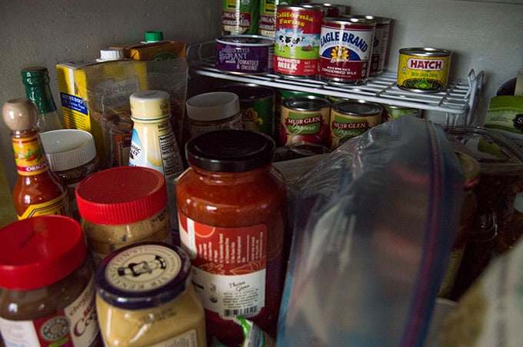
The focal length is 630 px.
I'd like the distance from the camera to the screw-top lid at (143, 275). Use a full sentence. The screw-top lid at (143, 275) lies at roughly 53.5 cm from the camera.
I'd like the distance from the camera to the metal shelf wire at (369, 92). Use a full sentence. The metal shelf wire at (369, 92) lies at roughly 79.9 cm from the camera.
I'd like the distance from the camera to the spot at pixel (37, 172). Use a full sentence. The spot at pixel (37, 172) lies at roughly 60.5 cm from the camera.
I'd like the distance from the camera to the spot at pixel (68, 106). Use a full sentence. The spot at pixel (68, 106) lies at roughly 73.6 cm from the camera.
I'd like the distance from the camera to the spot at pixel (148, 66). Use a full sentence. The spot at pixel (148, 66) lies at roughly 75.0 cm from the camera.
I'd like the distance from the camera to the spot at pixel (240, 218). Use a full sentence. The spot at pixel (240, 218) lies at roughly 56.2 cm from the camera.
